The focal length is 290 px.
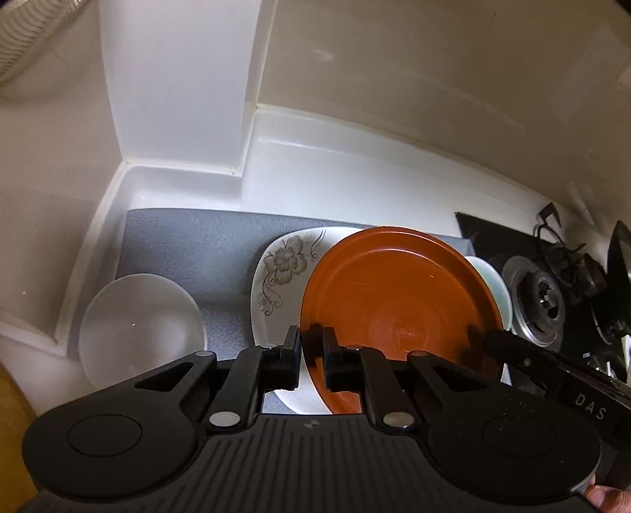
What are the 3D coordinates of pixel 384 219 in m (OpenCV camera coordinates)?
(0.104, -0.068, 0.419)

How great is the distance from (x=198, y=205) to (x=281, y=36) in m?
0.250

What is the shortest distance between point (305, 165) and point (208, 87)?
0.218m

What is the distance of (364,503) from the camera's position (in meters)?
0.037

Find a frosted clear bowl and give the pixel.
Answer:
(142, 327)

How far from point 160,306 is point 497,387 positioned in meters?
0.252

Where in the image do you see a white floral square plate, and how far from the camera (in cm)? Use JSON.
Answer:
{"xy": [280, 268], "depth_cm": 30.5}

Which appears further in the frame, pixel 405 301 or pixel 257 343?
pixel 257 343

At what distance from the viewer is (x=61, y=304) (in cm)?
19.7

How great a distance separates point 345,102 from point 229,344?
14.60 inches

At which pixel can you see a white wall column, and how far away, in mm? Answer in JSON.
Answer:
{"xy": [177, 98], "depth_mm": 241}

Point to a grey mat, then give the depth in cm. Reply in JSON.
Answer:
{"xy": [189, 245], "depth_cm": 31.1}

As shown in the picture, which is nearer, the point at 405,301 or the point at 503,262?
the point at 405,301

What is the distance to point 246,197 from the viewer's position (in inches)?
14.77

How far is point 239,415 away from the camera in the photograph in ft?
0.202

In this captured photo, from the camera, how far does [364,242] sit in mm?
179

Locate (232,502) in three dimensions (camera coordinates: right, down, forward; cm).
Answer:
(-1.4, 4.0, 3.7)

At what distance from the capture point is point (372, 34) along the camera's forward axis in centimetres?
29.7

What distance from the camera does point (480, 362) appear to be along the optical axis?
0.172 m

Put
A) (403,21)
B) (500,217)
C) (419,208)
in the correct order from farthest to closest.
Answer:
(500,217), (419,208), (403,21)

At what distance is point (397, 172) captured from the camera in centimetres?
48.2

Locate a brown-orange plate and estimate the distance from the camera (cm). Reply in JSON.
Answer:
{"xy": [398, 304], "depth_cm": 18.0}
